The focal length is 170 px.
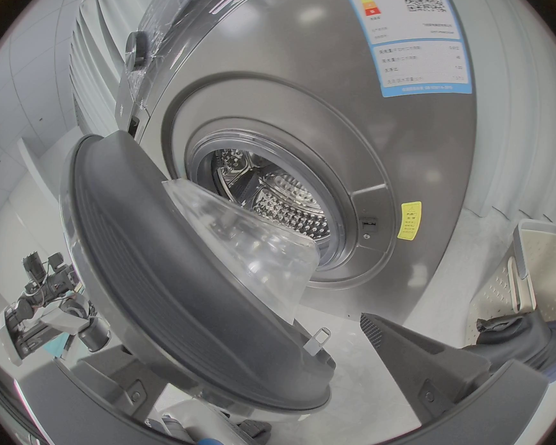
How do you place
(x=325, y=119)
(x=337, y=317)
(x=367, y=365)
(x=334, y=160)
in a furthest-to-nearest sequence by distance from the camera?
1. (x=337, y=317)
2. (x=367, y=365)
3. (x=334, y=160)
4. (x=325, y=119)

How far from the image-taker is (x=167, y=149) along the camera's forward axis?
27.0 cm

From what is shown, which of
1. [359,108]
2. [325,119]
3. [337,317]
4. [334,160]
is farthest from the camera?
[337,317]

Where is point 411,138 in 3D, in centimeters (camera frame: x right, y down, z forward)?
(9.9, -6.4, 9.7)

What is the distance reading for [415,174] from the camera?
114 millimetres

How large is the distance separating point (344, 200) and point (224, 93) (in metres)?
0.174

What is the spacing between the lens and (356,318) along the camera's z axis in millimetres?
438

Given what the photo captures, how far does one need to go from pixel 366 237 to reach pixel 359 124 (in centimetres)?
13.7

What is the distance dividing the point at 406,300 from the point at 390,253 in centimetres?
14.7

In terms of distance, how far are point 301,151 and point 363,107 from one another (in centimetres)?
7.4

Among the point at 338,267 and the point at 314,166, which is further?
the point at 338,267

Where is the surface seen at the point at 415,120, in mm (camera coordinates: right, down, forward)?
(97, -74, 87)

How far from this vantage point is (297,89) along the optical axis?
11.4 centimetres

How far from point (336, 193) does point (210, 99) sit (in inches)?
7.03

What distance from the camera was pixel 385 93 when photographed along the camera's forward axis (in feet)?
0.283

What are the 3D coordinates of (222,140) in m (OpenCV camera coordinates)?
(-0.070, -0.104, 0.197)

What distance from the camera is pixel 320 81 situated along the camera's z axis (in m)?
0.102

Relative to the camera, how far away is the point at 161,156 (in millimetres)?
293

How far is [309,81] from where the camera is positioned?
0.105 metres

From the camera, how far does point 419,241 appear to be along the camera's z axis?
0.153 meters

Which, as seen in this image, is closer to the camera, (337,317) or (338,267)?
(338,267)

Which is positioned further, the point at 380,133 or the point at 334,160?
the point at 334,160

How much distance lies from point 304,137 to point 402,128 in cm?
8.4
